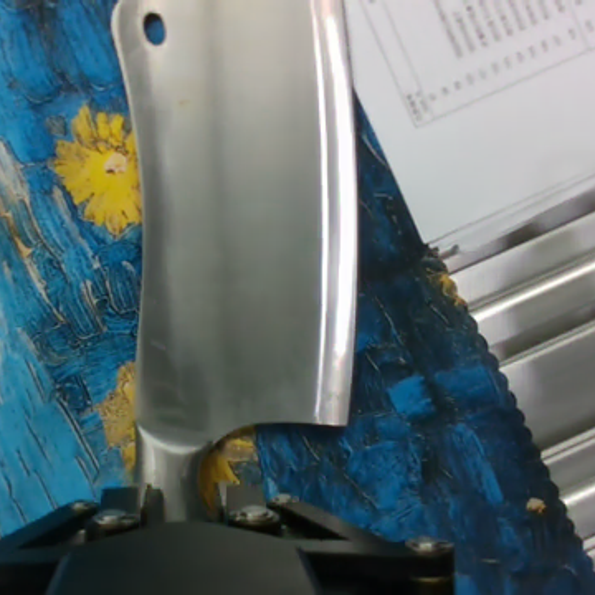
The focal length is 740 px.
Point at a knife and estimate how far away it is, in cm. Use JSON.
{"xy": [232, 63], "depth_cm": 27.7}
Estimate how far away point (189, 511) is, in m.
0.273
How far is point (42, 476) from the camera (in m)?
0.282
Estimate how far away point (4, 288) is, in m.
0.280
